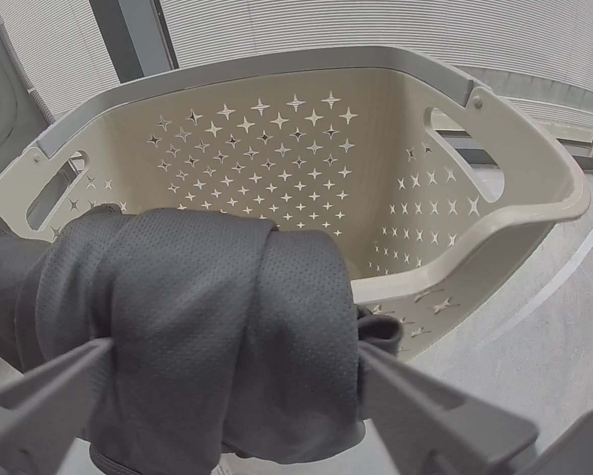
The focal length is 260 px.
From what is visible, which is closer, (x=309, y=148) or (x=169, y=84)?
(x=169, y=84)

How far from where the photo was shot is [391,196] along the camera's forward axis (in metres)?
0.305

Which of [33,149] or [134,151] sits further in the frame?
[134,151]

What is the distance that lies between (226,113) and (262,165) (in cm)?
7.5

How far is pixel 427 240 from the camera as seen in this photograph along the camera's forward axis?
246 millimetres

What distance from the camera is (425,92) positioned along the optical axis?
0.674 feet

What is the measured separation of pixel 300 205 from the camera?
0.344 m

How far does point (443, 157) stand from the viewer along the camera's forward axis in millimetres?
207

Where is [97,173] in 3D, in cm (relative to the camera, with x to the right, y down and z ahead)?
(-21.9, -6.9, 23.2)

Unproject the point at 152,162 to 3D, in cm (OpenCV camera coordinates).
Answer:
(-17.4, -9.2, 28.0)

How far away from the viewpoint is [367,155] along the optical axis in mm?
298

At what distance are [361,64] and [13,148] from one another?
1.740 ft

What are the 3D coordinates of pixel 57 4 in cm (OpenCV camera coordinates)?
(-50.0, -53.0, 28.3)

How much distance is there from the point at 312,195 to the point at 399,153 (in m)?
0.116

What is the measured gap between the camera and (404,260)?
289mm

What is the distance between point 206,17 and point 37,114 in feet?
1.378

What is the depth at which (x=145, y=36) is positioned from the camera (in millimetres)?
375

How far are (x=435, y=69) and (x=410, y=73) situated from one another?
0.034 metres

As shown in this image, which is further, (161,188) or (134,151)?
(161,188)

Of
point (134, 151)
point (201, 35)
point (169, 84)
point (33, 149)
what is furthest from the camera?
point (201, 35)

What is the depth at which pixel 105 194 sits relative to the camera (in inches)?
9.72

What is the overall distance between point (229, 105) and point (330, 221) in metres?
0.199

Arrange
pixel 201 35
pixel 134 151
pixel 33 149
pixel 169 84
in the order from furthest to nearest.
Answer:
pixel 201 35, pixel 134 151, pixel 169 84, pixel 33 149
